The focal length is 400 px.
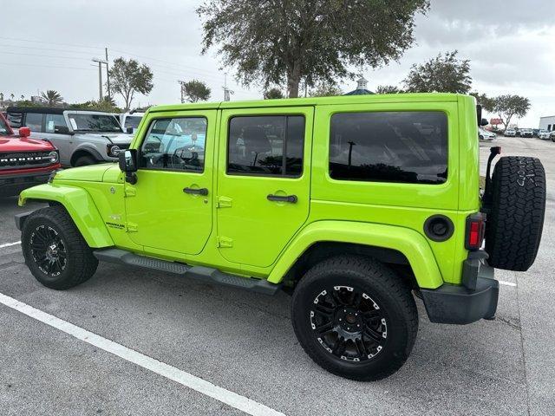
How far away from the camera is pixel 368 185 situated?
8.43 ft

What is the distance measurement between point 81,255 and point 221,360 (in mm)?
1795

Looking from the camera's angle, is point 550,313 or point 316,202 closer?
point 316,202

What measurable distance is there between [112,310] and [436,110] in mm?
3123

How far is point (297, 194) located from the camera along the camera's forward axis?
278 centimetres

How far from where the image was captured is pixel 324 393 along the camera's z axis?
258 cm

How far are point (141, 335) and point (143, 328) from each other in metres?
0.11

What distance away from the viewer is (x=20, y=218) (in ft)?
13.4

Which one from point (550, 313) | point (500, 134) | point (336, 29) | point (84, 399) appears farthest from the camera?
point (500, 134)

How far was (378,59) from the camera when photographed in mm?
17656

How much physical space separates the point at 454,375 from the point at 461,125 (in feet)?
5.63

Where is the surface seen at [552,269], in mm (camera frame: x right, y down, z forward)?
(3376, 760, 4922)

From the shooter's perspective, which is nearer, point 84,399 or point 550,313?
point 84,399

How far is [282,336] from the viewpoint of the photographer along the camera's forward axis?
3.27 metres

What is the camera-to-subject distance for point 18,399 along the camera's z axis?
8.05 feet

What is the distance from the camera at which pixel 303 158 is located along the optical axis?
2771mm

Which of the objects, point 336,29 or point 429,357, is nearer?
point 429,357

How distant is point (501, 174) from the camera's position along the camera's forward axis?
2.59 metres

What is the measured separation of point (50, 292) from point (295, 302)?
8.59ft

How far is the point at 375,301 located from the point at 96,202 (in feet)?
8.86

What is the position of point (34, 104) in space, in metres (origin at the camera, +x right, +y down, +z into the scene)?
(-23.86, -10.16, 39.38)

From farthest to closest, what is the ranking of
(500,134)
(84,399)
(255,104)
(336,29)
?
(500,134)
(336,29)
(255,104)
(84,399)

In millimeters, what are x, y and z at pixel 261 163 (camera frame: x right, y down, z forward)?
(-118, -329, 2957)
